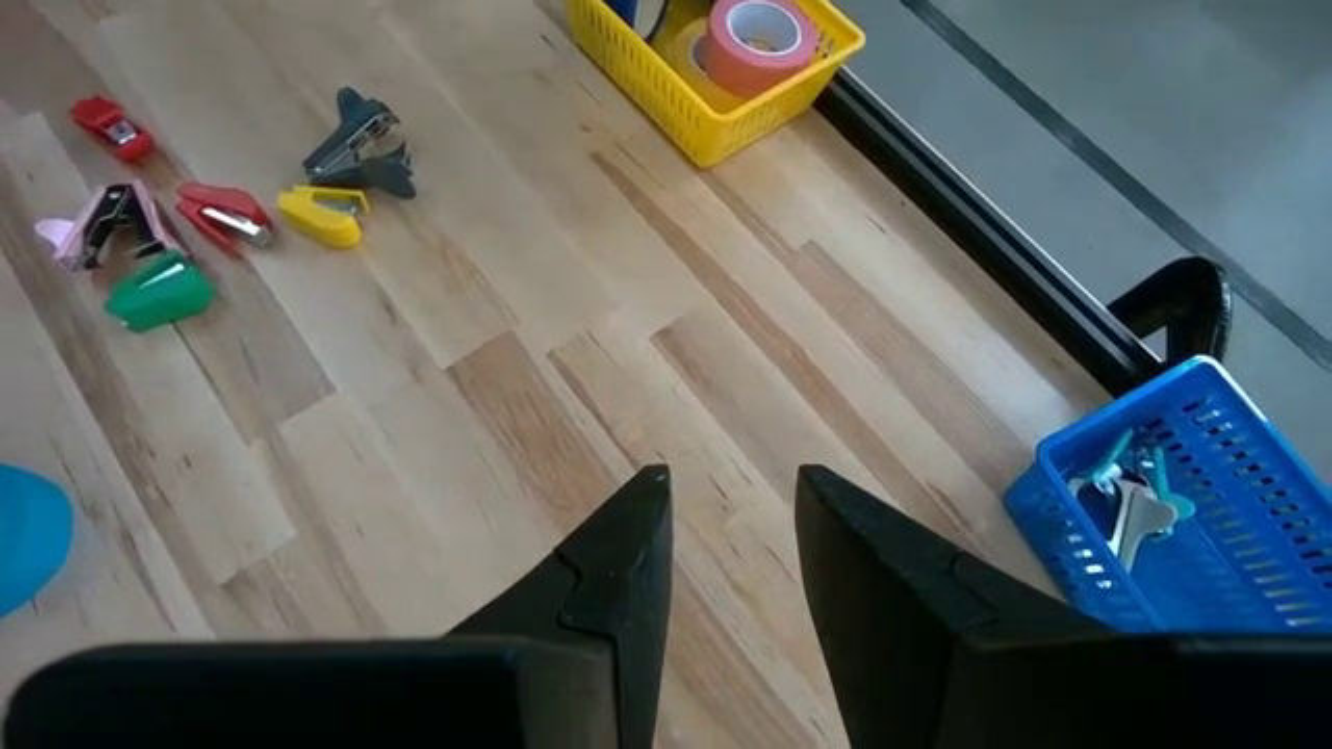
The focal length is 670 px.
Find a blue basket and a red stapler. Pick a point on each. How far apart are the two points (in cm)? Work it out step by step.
Blue basket: at (1233, 575), depth ~ 32.5 cm
Red stapler: at (223, 211), depth ~ 32.4 cm
Offset in the image plane ~ 52.4 cm
Depth offset = 32.5 - 32.4 = 0.1 cm
Distance = sqrt(offset in the image plane**2 + depth offset**2) = sqrt(52.4**2 + 0.1**2) = 52.4 cm
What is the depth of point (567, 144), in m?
0.384
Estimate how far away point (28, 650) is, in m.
0.255
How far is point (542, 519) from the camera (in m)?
0.299
